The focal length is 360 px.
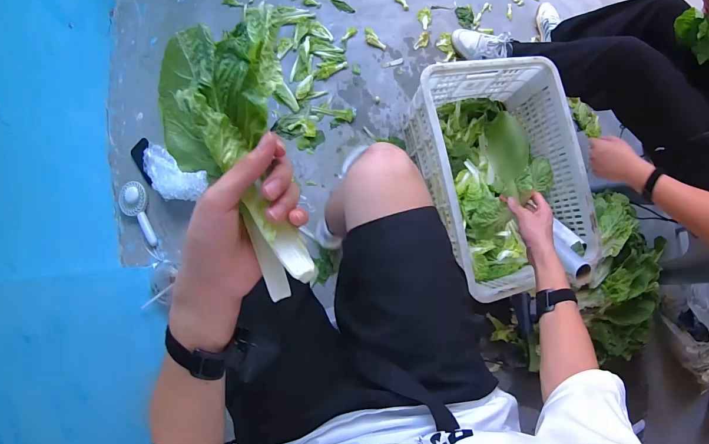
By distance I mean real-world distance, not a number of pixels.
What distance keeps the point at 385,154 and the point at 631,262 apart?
703 mm

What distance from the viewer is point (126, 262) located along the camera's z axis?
36.05 inches

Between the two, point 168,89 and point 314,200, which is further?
point 314,200

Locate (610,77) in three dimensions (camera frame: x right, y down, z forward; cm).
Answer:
(57.6, -33.0, 62.7)

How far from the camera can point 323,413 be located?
0.421 metres

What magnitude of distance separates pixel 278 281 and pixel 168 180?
2.618 feet

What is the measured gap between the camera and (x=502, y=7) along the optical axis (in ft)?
3.400

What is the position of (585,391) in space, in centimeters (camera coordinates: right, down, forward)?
(24.2, 19.3, 30.5)

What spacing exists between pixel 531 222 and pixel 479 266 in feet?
1.079

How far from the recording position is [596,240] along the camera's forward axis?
71.3 centimetres

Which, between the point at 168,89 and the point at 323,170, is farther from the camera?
the point at 323,170

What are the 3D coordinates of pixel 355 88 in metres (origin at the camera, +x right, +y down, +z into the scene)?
(-0.005, -0.390, 1.013)

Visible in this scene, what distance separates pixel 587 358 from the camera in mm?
379

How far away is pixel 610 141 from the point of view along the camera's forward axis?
1.823ft

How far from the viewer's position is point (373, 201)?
16.89 inches

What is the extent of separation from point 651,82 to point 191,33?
2.798 feet

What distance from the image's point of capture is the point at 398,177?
43.1cm

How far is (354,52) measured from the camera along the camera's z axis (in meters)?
1.017

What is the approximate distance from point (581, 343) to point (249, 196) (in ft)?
1.446

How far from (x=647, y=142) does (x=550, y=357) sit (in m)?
0.611
